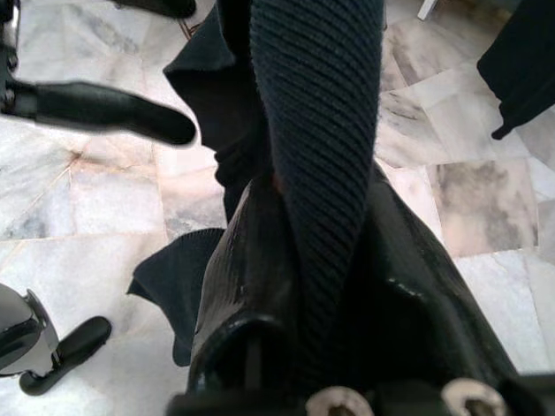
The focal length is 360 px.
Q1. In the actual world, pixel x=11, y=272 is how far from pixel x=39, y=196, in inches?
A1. 8.2in

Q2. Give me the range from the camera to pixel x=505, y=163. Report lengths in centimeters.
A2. 113.6cm

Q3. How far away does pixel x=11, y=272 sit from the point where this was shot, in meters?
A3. 0.838m

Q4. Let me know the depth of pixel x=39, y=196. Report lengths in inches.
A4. 36.8in

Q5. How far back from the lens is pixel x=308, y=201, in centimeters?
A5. 5.7cm

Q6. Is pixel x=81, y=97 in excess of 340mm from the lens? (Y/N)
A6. N

